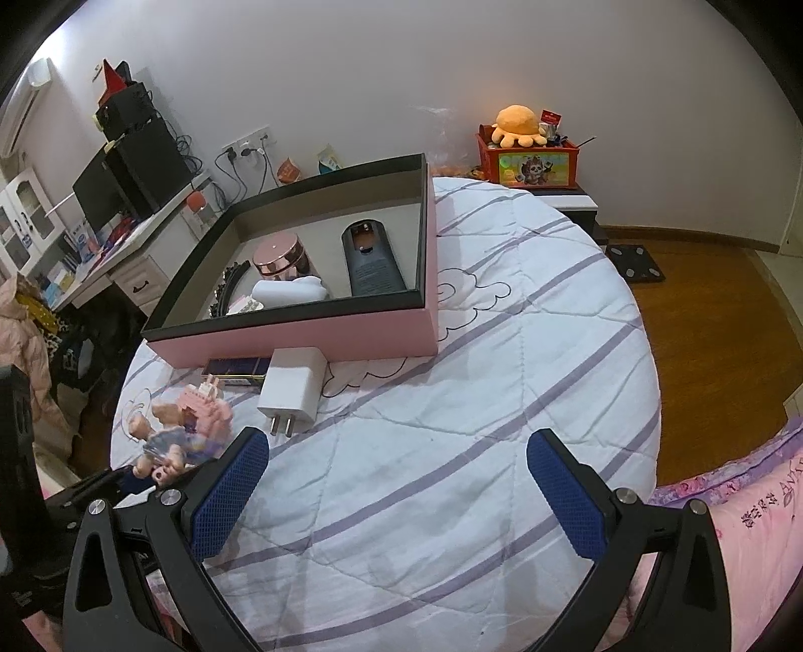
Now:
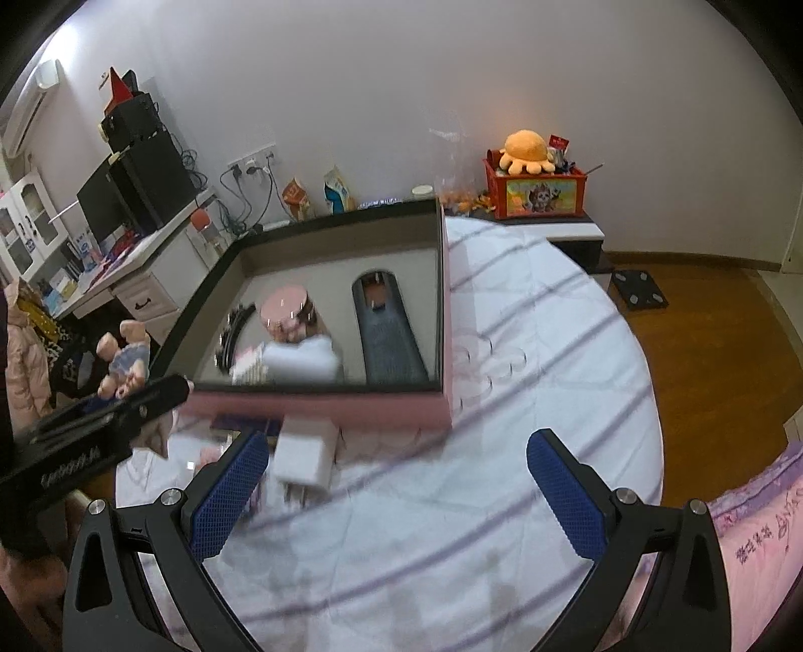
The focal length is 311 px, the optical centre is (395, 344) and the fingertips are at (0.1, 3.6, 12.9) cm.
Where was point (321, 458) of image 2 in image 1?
[307, 385]
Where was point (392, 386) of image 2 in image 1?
[374, 298]
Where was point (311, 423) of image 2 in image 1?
[299, 354]
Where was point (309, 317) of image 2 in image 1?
[300, 260]
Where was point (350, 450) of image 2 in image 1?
[337, 379]
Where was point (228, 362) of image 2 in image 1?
[222, 313]
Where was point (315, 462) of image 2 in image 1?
[302, 390]
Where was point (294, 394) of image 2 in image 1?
[282, 322]
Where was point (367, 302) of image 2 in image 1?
[356, 247]
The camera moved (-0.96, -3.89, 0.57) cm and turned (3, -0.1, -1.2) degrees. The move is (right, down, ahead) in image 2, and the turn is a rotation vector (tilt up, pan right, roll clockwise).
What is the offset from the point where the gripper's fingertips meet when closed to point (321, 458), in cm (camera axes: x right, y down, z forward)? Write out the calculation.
Same point in image 1: (307, 385)
Lens distortion: too large to triangulate
Depth: about 19.4 cm
Right of the camera: about -5.0 cm
Down from the camera: about 7.7 cm
From the fingertips = (right, down, depth) - fingertips = (-5.0, 7.7, 19.4) - (0.1, 3.6, 12.9) = (-5.1, 4.1, 6.5) cm
Is that point where the fingertips would close? no
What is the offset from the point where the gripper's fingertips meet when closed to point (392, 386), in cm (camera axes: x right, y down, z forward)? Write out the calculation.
Same point in image 1: (374, 298)
Lens distortion: small
Without the rotation = (374, 298) rotated by (-3, 0.1, 1.2) degrees = (375, 314)
Shift in y = 314 - 386 = -72 px
Pixels from centre = 314 - 344 = -30 px
Depth = (focal length * move down - pixels from centre * move ahead) / shift = (311 * (-3.89) - (-30) * 0.57) / (-72) = (-1209.79 - (-17.1)) / (-72) = -1192.69 / (-72) = 16.6 cm
Right of the camera = (x - centre x) * depth / focal length = (392 - 395) * 16.6 / 311 = -0.2 cm
Down from the camera = (y - centre y) * depth / focal length = (386 - 344) * 16.6 / 311 = 2.2 cm
From the fingertips = (right, down, depth) - fingertips = (-0.2, 2.2, 16.6) - (0.1, 3.6, 12.9) = (-0.3, -1.4, 3.7) cm
Is that point where the fingertips would close? no
